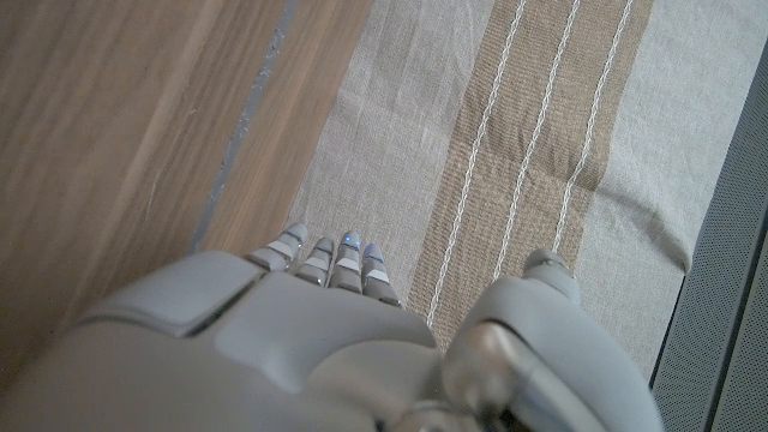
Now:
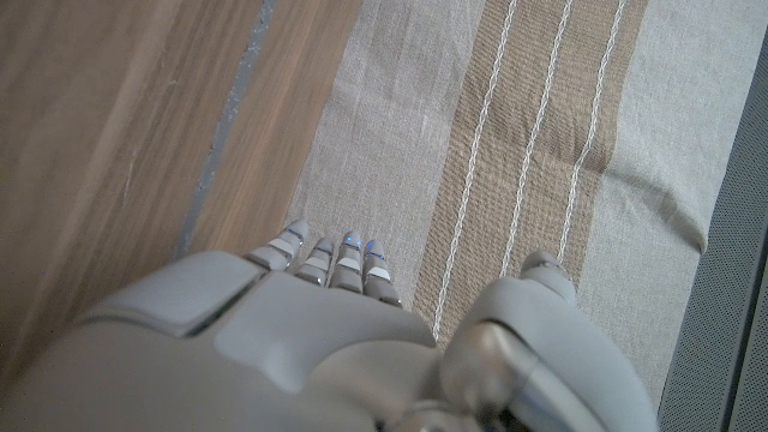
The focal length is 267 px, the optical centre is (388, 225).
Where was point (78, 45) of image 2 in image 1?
[120, 91]
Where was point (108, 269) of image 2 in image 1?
[129, 276]
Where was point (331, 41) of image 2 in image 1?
[338, 54]
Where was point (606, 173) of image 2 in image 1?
[597, 191]
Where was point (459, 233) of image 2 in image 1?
[453, 243]
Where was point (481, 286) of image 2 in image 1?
[474, 293]
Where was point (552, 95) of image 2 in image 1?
[548, 114]
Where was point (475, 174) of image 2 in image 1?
[471, 187]
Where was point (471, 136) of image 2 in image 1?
[468, 149]
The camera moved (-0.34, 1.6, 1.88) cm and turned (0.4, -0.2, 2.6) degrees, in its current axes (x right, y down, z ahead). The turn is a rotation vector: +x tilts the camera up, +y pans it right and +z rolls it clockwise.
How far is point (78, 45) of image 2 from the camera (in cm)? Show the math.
Match in image 1: (120, 91)
Lens distortion: small, but non-square pixels can throw off triangulation
Depth ~ 11.0 cm
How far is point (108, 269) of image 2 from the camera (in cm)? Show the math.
Match in image 1: (129, 276)
Lens distortion: small
Corrected for the turn = (129, 276) rotated by (-0.4, 0.2, -2.6) degrees = (133, 289)
Shift in x = 133 - 108 = 25 px
Pixels from centre = 133 - 388 = -255 px
Depth = (focal length * move right - pixels from centre * move ahead) / shift = (267 * (-0.34) - (-255) * 1.88) / 25 = (-90.78 - (-479.4)) / 25 = 388.62 / 25 = 15.5 cm
